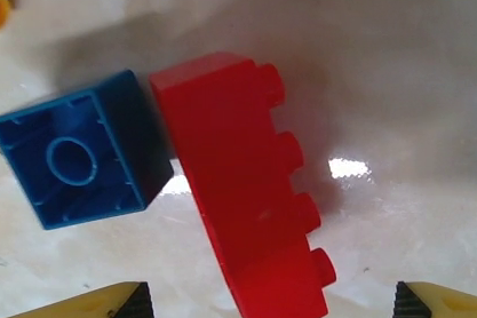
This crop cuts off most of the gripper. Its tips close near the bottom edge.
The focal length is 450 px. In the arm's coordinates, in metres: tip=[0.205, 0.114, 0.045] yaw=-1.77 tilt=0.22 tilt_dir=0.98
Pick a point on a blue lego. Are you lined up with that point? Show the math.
Blue lego: at (86, 152)
Where the gripper would land: (279, 286)
Gap right in the picture ≈ -0.053 m
Gap up in the picture ≈ 0.020 m
Picture right, in the arm's axes = (cos(yaw), sin(yaw)) = (cos(-1.77), sin(-1.77)) = (-0.198, -0.980)
Picture up, in the arm's axes = (-sin(yaw), cos(yaw)) = (0.980, -0.198)
Move = gap right * picture right + gap up * picture up = -0.053 * (-0.198, -0.980) + 0.020 * (0.980, -0.198) = (0.030, 0.048) m
New position = tip + move = (0.205, 0.114) + (0.030, 0.048) = (0.235, 0.162) m
Distance to move = sqrt(0.030^2 + 0.048^2) = 0.057 m
Lined up (within 0.02 m)? 0.057 >= 0.02, so no
